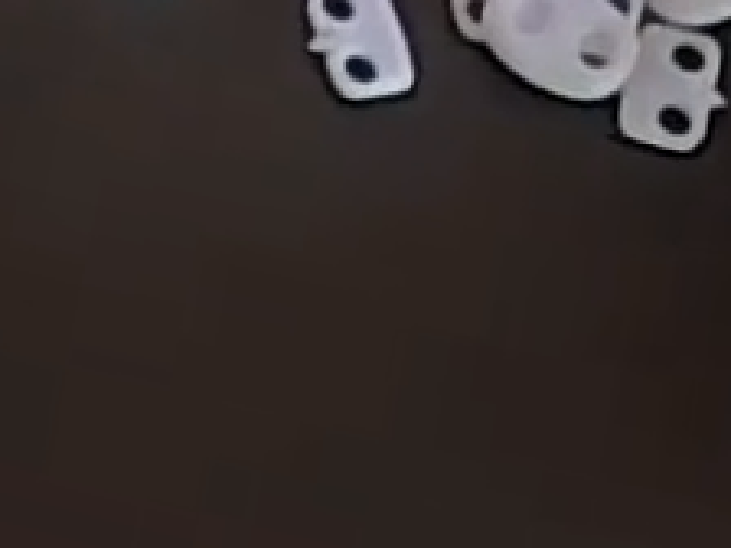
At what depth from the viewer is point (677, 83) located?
304 mm

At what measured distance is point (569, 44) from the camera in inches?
11.78

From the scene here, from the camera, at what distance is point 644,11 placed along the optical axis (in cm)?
30.5

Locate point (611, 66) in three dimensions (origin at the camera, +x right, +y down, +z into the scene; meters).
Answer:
(0.035, -0.029, 0.302)

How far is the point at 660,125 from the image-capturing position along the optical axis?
0.303 metres

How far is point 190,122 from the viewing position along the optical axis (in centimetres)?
61.7

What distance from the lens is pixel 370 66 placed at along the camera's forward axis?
0.985 feet

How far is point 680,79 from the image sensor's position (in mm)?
304

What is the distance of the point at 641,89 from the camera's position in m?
0.303

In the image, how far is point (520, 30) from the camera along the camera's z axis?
11.75 inches

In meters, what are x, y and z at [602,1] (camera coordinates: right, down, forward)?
(0.033, -0.039, 0.302)
